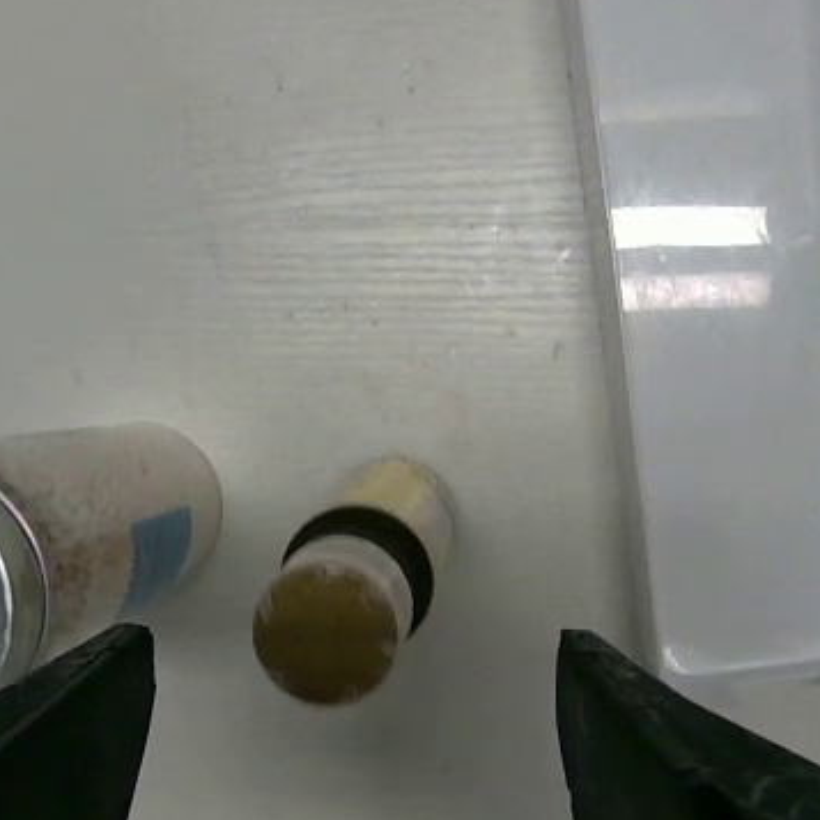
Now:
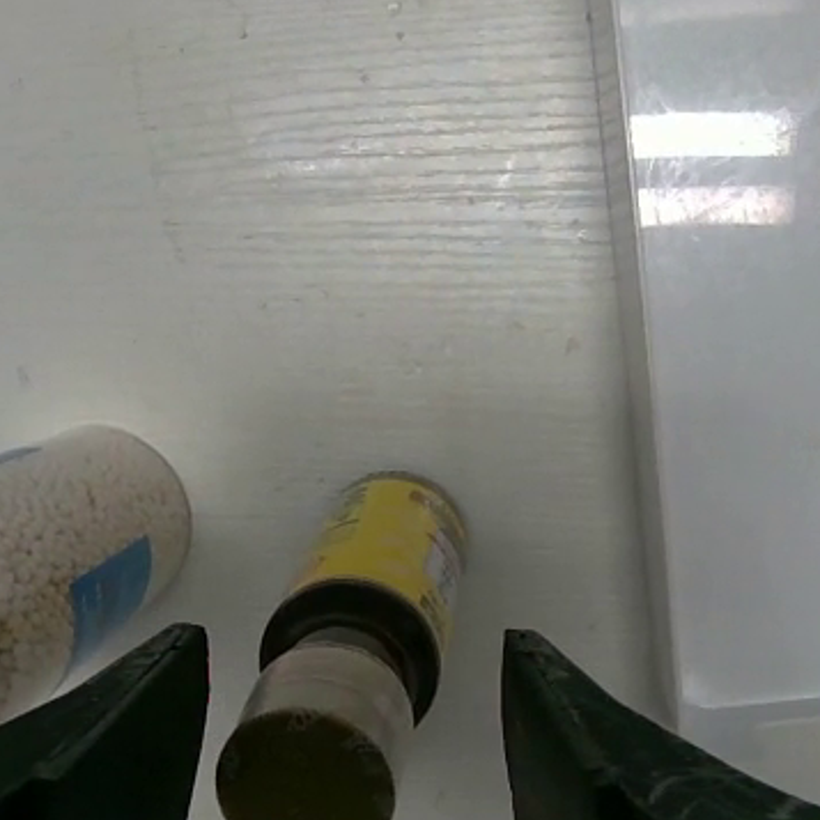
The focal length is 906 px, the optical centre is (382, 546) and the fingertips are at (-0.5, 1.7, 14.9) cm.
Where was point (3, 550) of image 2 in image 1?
[79, 487]
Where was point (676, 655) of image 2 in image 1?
[657, 631]
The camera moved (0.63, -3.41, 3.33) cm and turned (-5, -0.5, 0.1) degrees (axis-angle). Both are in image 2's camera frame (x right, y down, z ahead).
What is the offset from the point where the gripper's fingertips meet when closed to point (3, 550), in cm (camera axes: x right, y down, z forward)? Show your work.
Same point in image 1: (79, 487)
Lens distortion: small
Without the rotation = (79, 487) rotated by (5, 0.5, -0.1) degrees = (85, 408)
Shift in y = 408 - 550 = -142 px
Pixels from centre = 408 - 546 = -138 px
Depth = (focal length * move down - pixels from centre * move ahead) / shift = (906 * (-3.41) - (-138) * 3.33) / (-142) = (-3089.46 - (-459.54)) / (-142) = -2629.92 / (-142) = 18.5 cm
Right of the camera = (x - centre x) * depth / focal length = (3 - 382) * 18.5 / 906 = -7.7 cm
Down from the camera = (y - centre y) * depth / focal length = (550 - 546) * 18.5 / 906 = 0.1 cm
From the fingertips = (right, down, depth) - fingertips = (-7.7, 0.1, 18.5) - (-0.5, 1.7, 14.9) = (-7.2, -1.6, 3.6) cm
Between the fingers? no
